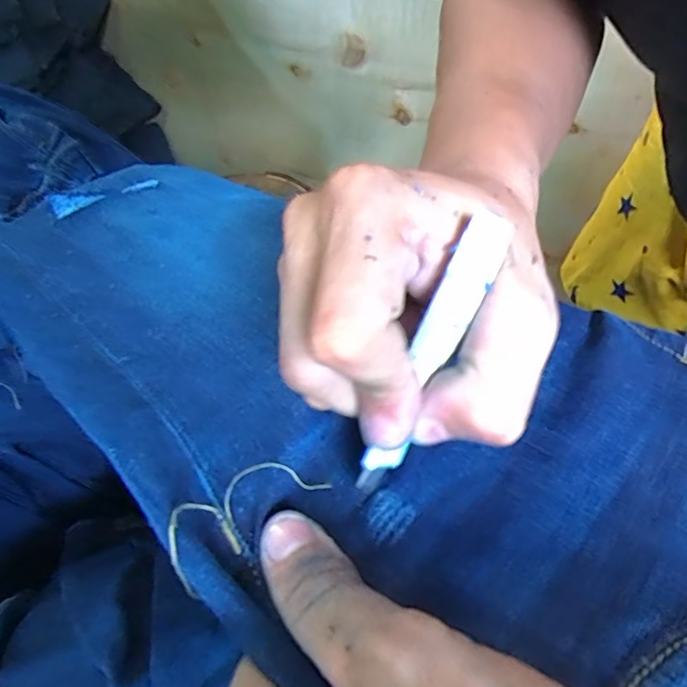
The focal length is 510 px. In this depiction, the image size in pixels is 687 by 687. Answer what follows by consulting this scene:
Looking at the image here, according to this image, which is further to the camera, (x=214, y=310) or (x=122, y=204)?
(x=122, y=204)

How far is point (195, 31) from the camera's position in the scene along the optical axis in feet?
3.214

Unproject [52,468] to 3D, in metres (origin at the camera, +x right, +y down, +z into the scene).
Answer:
(-0.337, 0.145, 0.587)

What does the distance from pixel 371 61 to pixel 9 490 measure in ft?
3.007

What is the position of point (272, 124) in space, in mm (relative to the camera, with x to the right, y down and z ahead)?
(-163, -505, 1167)

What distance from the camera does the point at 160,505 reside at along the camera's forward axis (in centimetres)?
15.6

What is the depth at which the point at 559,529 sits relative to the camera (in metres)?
0.151

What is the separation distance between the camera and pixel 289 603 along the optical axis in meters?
0.131

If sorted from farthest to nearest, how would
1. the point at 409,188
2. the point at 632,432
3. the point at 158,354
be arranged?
1. the point at 158,354
2. the point at 632,432
3. the point at 409,188

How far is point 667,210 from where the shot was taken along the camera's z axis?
0.472m

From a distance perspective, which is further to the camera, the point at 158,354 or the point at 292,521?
the point at 158,354

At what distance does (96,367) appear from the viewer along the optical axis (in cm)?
20.3

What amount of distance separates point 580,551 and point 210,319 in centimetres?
16.5

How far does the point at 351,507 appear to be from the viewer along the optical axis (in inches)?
6.48

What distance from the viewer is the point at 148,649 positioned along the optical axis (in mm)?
286

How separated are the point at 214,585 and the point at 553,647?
88mm

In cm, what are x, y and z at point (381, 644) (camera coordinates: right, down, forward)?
(0.8, 6.2, 10.5)

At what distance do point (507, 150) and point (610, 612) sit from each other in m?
0.171

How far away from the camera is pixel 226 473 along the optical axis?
6.69 inches

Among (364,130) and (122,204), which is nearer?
(122,204)

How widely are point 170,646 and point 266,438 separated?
183mm

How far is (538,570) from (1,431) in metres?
0.584

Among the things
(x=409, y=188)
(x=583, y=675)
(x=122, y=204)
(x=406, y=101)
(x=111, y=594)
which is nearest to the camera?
(x=583, y=675)
